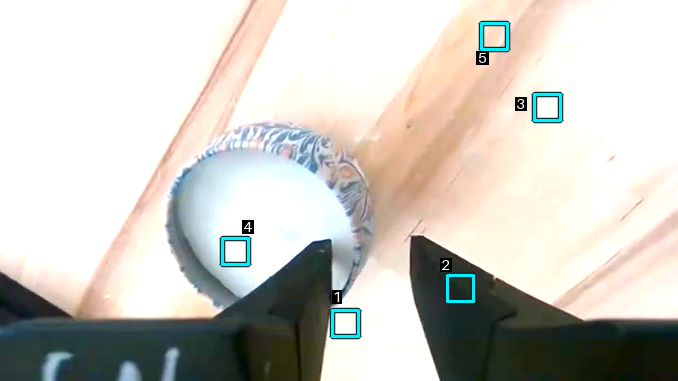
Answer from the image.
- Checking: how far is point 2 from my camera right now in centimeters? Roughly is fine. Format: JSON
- {"answer_cm": 7}
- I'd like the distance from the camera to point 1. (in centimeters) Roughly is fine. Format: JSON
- {"answer_cm": 15}
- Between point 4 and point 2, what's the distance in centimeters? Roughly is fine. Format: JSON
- {"answer_cm": 9}
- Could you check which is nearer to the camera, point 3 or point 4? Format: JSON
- {"answer": "point 3"}
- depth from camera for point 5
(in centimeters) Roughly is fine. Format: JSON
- {"answer_cm": 10}
